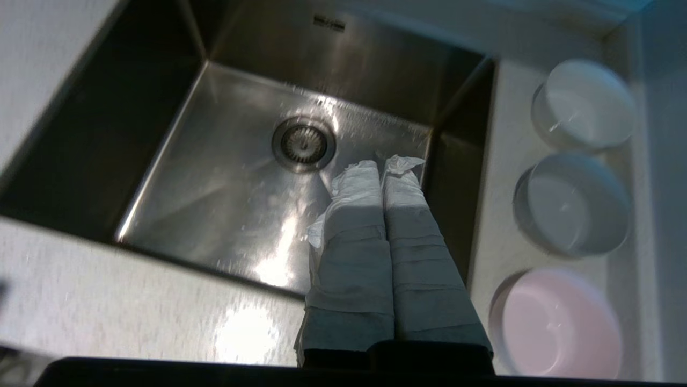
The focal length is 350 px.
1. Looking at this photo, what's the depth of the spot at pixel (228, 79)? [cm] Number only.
64.1
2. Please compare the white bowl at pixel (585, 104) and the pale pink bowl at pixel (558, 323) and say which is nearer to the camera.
pale pink bowl
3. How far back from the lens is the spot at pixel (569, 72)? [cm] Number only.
44.8
